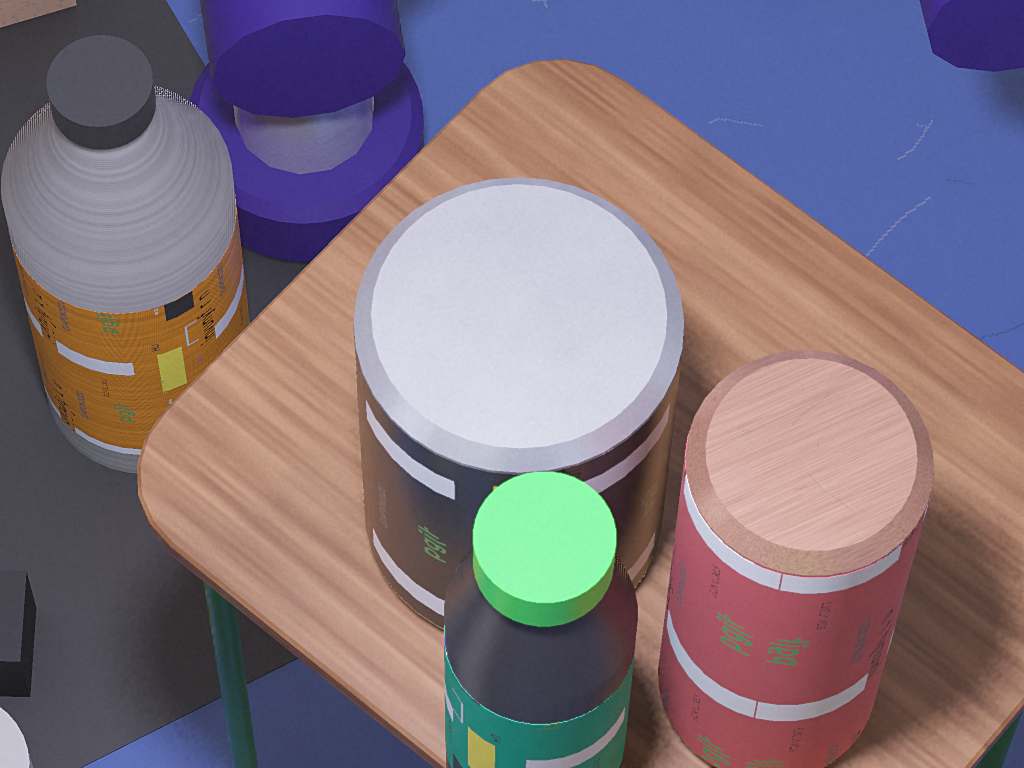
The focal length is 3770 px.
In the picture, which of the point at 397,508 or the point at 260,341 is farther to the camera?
the point at 260,341

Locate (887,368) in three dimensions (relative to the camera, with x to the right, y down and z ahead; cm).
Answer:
(9.5, -0.4, 95.8)

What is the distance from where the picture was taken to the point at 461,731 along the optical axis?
0.859m

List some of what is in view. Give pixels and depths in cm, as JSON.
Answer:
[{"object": "can", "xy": [790, 558], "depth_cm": 79.1}]

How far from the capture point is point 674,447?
948 millimetres

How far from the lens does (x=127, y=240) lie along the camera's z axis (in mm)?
1094

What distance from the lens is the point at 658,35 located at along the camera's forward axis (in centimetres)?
129.8

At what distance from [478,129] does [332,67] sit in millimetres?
177

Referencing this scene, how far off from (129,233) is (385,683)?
22.4 cm

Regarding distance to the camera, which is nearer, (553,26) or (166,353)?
(166,353)

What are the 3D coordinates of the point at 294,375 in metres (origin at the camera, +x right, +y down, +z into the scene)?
(-0.055, -0.002, 0.955)

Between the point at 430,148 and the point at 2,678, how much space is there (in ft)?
0.919

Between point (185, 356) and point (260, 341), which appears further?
point (185, 356)

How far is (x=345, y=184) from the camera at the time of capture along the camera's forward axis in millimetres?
1230

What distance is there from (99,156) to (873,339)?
24.6 centimetres

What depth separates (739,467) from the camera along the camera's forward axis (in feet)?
2.618

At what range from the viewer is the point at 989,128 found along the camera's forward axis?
4.210 ft

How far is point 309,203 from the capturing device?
1.227 meters
